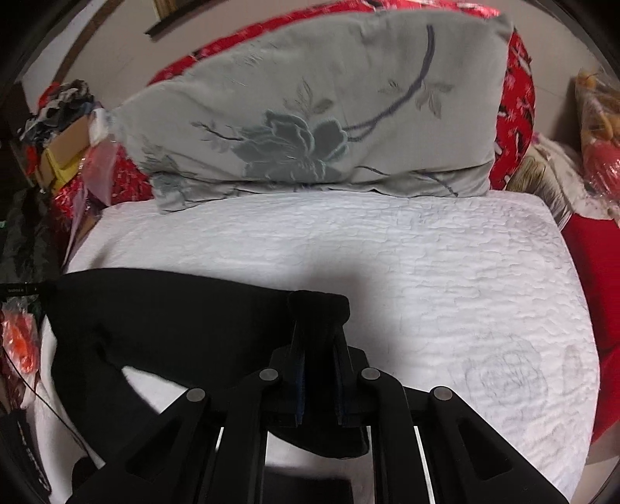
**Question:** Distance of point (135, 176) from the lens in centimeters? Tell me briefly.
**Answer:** The depth is 49.9 centimetres.

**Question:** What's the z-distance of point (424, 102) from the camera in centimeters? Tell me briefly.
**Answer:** It's about 19.0 centimetres away.

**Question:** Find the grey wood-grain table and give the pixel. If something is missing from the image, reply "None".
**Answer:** None

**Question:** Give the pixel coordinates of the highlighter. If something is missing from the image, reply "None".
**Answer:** None

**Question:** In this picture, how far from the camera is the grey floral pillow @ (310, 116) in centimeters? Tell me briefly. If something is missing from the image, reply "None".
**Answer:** Estimated at 24.1 centimetres.

